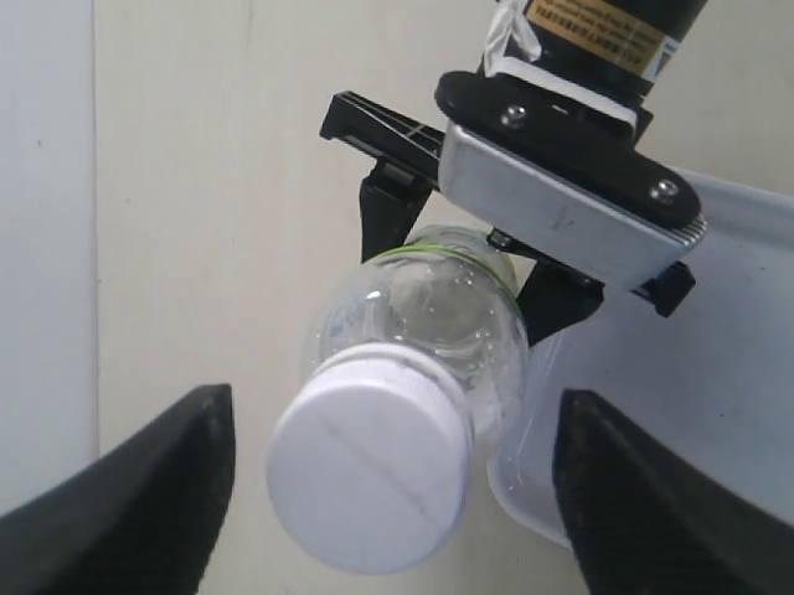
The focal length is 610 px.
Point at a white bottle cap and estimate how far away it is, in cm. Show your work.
Pixel: (367, 464)
Edges: (347, 570), (392, 345)
Apparent size = √((392 − 347)² + (570 − 345)²) = 229 px
Actual size ≈ 3.9 cm
Depth = focal length × actual size ÷ apparent size = 610 × 3.9 ÷ 229 = 10.4 cm
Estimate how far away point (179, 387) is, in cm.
42.4
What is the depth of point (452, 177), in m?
0.16
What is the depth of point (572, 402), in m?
0.11
